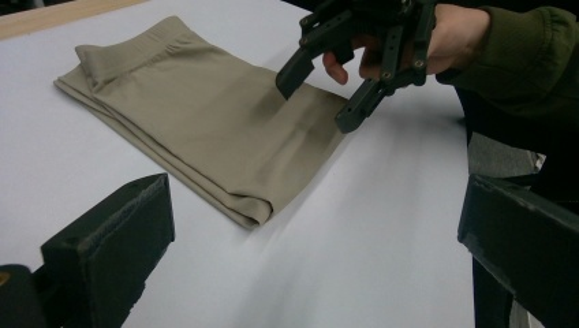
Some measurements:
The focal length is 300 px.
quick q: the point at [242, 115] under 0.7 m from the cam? Yes.
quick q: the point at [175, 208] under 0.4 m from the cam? Yes.
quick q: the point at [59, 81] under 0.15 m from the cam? No.
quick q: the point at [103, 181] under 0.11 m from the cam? No.
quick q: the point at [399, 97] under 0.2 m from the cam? No.
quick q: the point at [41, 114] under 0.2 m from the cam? No.
